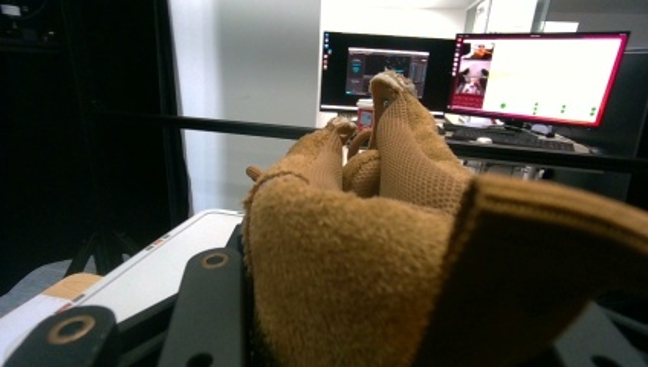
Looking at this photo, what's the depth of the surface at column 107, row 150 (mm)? 1344mm.
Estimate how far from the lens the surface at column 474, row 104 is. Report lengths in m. 1.523m.
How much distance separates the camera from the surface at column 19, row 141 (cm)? 110.1cm.
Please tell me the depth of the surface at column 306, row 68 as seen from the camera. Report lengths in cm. 155.2cm.
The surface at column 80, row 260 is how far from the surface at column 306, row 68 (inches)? 49.2in.
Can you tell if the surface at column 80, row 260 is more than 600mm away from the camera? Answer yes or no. Yes.
